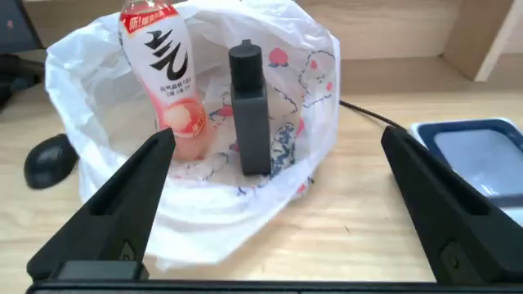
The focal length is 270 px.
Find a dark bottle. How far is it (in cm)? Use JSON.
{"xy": [248, 86], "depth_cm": 26.0}
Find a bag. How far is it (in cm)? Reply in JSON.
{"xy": [218, 203], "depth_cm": 26.5}
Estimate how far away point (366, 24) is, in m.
0.484
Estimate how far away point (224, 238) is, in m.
0.230
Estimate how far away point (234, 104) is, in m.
0.258
